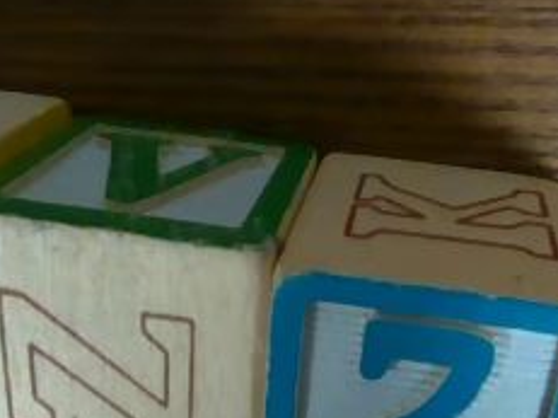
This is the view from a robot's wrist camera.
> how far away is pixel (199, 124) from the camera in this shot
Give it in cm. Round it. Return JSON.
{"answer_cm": 10}
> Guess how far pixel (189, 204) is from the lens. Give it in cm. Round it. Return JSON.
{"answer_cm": 8}
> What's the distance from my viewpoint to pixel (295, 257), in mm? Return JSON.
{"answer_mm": 68}
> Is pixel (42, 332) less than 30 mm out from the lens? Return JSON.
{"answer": false}
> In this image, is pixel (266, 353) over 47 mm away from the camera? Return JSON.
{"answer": true}
